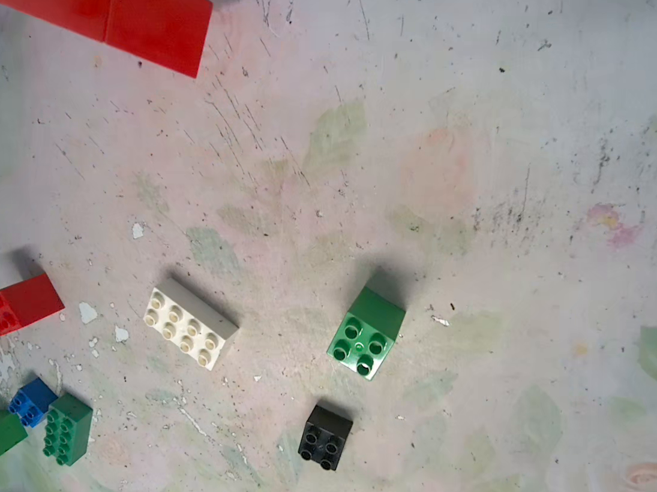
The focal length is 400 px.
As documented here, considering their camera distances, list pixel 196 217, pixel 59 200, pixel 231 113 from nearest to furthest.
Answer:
1. pixel 231 113
2. pixel 196 217
3. pixel 59 200

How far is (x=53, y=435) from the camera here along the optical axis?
389mm

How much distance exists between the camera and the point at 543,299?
0.228 m

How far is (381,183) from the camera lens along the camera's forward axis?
9.58 inches

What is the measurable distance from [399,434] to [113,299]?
0.253 metres

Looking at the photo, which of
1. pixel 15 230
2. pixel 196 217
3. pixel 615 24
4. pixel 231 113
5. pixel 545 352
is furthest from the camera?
pixel 15 230

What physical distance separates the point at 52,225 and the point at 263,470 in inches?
10.20

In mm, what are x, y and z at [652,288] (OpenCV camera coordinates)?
(173, 22, 209)

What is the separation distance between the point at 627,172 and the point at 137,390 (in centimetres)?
39.3

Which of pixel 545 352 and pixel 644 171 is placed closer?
pixel 644 171

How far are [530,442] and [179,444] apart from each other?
29.7 centimetres

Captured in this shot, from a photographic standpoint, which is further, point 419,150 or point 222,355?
point 222,355

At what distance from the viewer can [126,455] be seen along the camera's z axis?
394 mm

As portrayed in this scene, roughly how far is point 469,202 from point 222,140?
158 millimetres

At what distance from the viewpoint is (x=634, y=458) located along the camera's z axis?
232 mm

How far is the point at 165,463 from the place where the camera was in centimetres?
37.7

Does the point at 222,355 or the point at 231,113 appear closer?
the point at 231,113

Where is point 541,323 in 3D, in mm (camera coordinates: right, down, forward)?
(126, 43, 232)

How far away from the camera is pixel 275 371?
30.6 cm

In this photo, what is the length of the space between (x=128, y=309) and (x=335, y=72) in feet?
0.797

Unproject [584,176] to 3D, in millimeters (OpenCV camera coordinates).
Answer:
(132, -32, 208)

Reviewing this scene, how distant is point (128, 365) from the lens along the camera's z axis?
358mm

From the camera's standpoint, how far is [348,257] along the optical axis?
26.2cm
